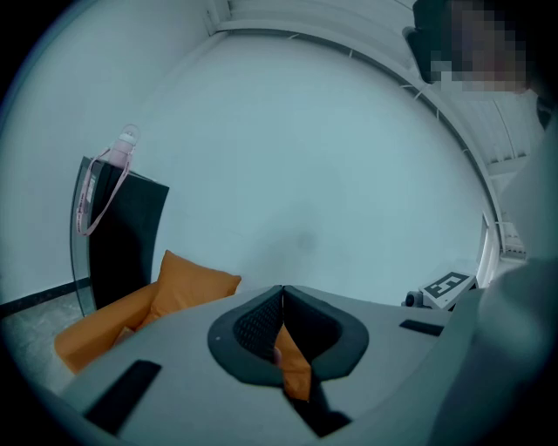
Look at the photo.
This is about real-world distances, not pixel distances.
**Any idea how far the spot at (276, 144) is from the spot at (311, 132)?**
Best guess: 0.20 m.

**Length of the straight line joining the spot at (302, 160) and the spot at (251, 103)?**
Roughly 0.48 m in a straight line.

**For this image, determine the depth of the spot at (276, 144).**
Approximately 0.61 m.

**Report the depth value at the spot at (302, 160).**
Depth: 0.62 m.

**Is the spot at (311, 132) more than 0.4 m from where the picture was taken?**
yes

**From the camera, how far is the spot at (274, 189)?**
Roughly 0.61 m from the viewpoint.

**So how far away from us is the spot at (319, 106) in this picture?**
About 0.62 m.

